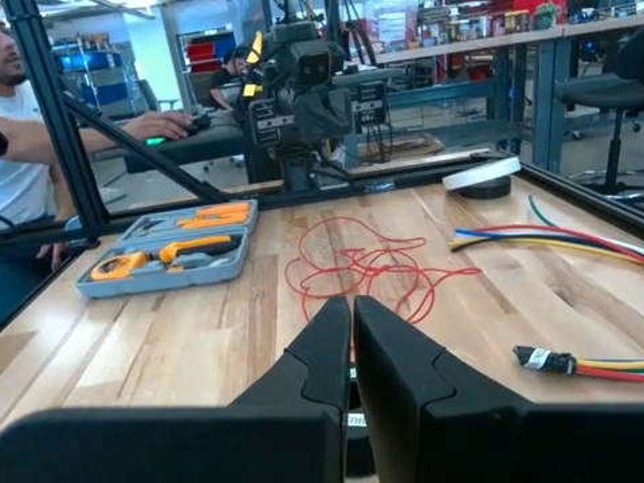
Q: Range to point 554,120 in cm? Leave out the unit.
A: 261
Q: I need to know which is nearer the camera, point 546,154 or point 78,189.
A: point 78,189
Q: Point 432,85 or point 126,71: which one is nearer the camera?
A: point 432,85
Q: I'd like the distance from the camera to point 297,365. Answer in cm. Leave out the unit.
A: 7
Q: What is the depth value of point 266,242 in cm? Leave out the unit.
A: 62
